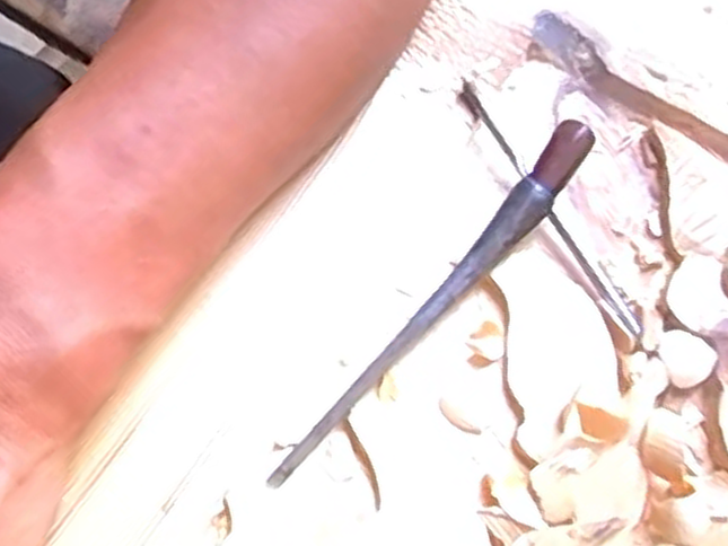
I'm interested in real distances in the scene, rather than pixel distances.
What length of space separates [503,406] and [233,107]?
119mm

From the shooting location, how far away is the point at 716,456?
0.260 meters

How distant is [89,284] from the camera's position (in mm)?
229

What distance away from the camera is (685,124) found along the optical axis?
0.302 metres

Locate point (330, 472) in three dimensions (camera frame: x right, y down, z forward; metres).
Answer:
(-0.010, 0.059, 0.263)

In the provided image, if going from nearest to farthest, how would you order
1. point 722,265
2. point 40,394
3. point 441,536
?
point 40,394 → point 441,536 → point 722,265

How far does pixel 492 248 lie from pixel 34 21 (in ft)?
0.767

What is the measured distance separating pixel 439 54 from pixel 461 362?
10.9cm

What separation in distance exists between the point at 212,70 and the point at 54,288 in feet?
0.235

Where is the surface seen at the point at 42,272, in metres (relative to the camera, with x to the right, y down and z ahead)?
(-0.082, 0.000, 0.225)

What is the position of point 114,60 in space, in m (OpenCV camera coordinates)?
(-0.067, -0.057, 0.238)

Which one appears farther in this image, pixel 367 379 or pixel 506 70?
pixel 506 70

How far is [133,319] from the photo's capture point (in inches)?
9.30

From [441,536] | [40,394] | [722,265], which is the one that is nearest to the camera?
[40,394]

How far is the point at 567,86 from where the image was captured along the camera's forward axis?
1.022 ft

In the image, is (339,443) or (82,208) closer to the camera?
(82,208)

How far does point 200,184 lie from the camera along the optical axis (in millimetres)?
243

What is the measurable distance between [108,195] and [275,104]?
53 millimetres

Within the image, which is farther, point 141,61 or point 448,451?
point 448,451

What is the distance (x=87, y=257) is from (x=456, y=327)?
0.113 metres

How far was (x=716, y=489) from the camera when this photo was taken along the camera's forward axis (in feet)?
0.846

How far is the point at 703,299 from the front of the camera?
277 millimetres

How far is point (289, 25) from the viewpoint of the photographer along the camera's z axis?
24.5cm
